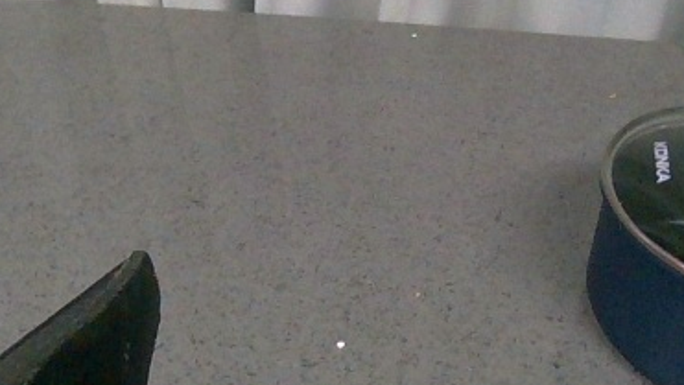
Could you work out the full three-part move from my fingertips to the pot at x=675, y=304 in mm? 129 to the right / 170 down / 175 forward
